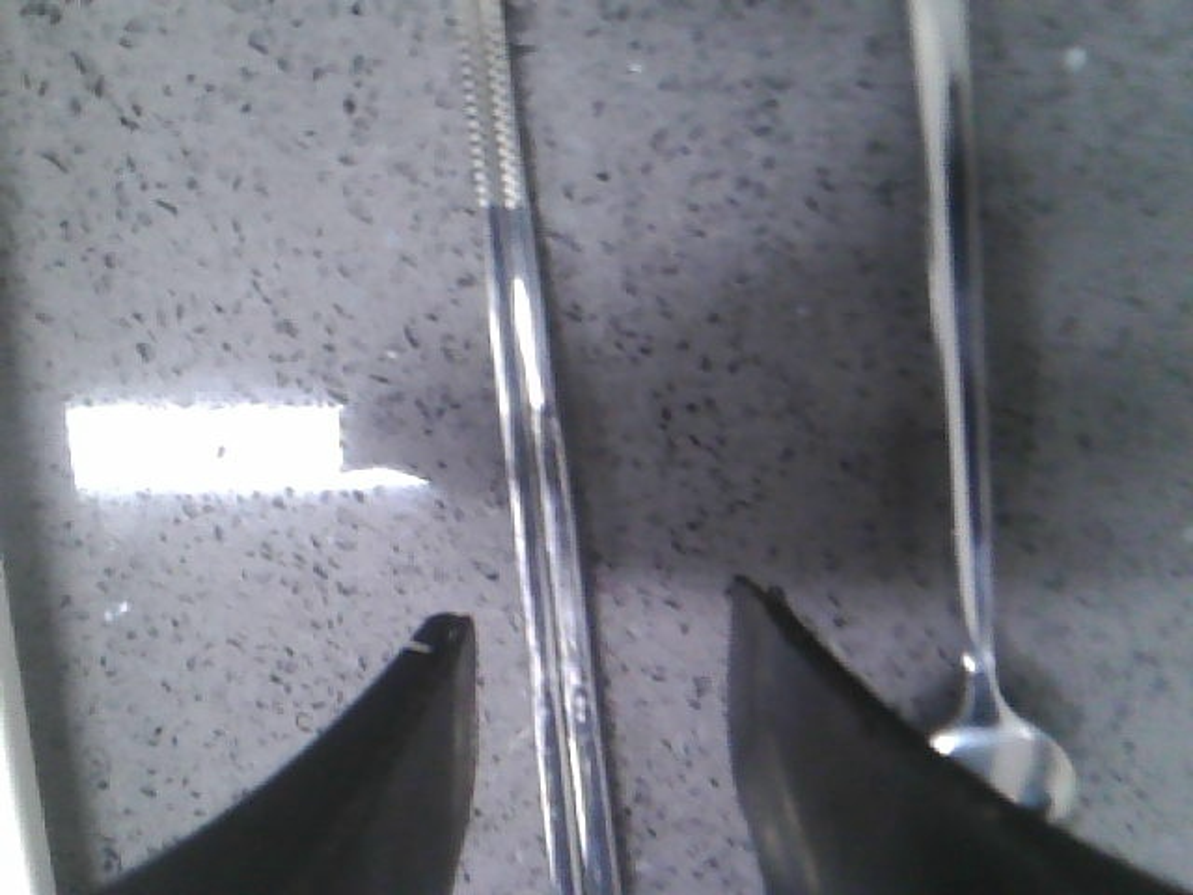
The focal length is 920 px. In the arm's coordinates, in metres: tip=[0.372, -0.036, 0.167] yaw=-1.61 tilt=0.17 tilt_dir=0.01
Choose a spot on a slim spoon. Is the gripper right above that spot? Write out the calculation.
Slim spoon: pixel (968, 427)
Where the gripper would land: (613, 550)
Gap right in the image ~ 0.062 m
Gap up in the image ~ 0.020 m
Image right, in the arm's axes = (cos(yaw), sin(yaw)) = (cos(-1.61), sin(-1.61)) = (-0.039, -0.999)
Image up, in the arm's axes = (-sin(yaw), cos(yaw)) = (0.999, -0.039)
Move = gap right * image right + gap up * image up = 0.062 * (-0.039, -0.999) + 0.020 * (0.999, -0.039) = (0.018, -0.063) m
Target = tip + move = (0.372, -0.036) + (0.018, -0.063) = (0.390, -0.099) m
Distance to move = sqrt(0.018**2 + (-0.063)**2) = 0.066 m
Lined up (within 0.02 m)? 0.066 >= 0.02, so no
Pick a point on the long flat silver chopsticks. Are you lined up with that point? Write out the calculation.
Long flat silver chopsticks: pixel (530, 467)
Where the gripper would land: (613, 550)
Gap right in the image ~ -0.015 m
Gap up in the image ~ 0.016 m
Image right, in the arm's axes = (cos(yaw), sin(yaw)) = (cos(-1.61), sin(-1.61)) = (-0.039, -0.999)
Image up, in the arm's axes = (-sin(yaw), cos(yaw)) = (0.999, -0.039)
Move = gap right * image right + gap up * image up = -0.015 * (-0.039, -0.999) + 0.016 * (0.999, -0.039) = (0.017, 0.014) m
Target = tip + move = (0.372, -0.036) + (0.017, 0.014) = (0.389, -0.022) m
Distance to move = sqrt(0.017**2 + 0.014**2) = 0.022 m
Lined up (within 0.02 m)? 0.022 >= 0.02, so no
